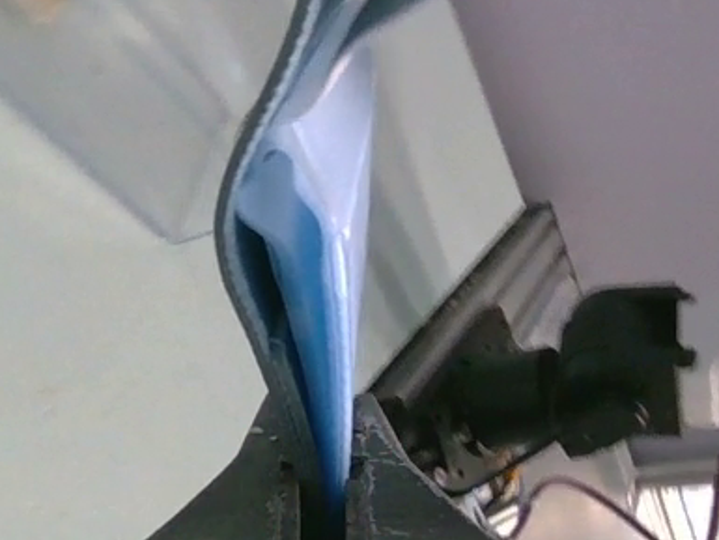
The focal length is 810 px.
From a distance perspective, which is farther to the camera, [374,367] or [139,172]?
[374,367]

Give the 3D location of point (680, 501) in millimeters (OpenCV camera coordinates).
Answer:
(384, 278, 955)

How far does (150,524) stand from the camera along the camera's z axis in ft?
1.009

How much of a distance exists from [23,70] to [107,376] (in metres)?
0.123

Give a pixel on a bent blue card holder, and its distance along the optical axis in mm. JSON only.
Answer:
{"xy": [314, 230], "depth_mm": 87}

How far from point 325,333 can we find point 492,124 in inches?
25.75

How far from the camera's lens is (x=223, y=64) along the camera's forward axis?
0.417 m

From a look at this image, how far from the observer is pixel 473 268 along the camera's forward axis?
62.1cm

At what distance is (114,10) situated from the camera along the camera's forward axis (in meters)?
0.360

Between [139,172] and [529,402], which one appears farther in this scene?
[529,402]

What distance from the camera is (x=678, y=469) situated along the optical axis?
0.809m

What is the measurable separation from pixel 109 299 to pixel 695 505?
0.922 metres

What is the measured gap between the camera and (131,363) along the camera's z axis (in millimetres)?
319

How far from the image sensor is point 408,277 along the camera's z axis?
0.529 meters

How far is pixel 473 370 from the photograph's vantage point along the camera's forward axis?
1.711 ft

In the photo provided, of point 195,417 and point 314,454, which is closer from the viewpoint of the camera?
point 314,454

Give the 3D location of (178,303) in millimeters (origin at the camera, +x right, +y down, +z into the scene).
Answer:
(-79, 15, 350)

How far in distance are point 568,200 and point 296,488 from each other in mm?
717
